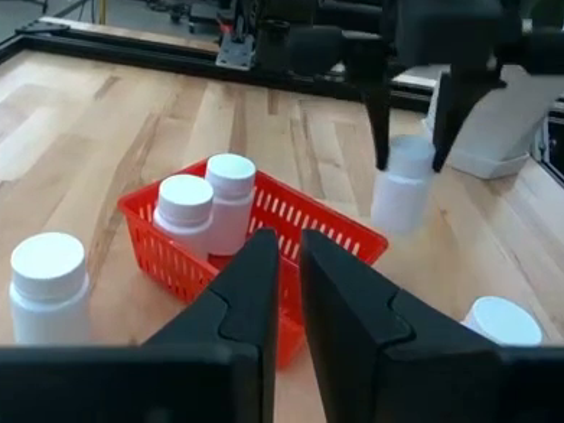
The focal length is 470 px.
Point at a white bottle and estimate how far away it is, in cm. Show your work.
Location: (49, 285)
Endpoints: (9, 288), (88, 288)
Size in the image = 88 - 9 = 79 px
Physical size ≈ 3.8 cm
Depth = focal length × physical size / size in the image = 470 × 3.8 / 79 = 22.6 cm
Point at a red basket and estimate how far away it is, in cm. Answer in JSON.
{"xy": [287, 211], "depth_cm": 35.7}
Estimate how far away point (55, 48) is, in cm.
68.0
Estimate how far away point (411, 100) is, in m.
0.698
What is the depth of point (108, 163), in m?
0.452
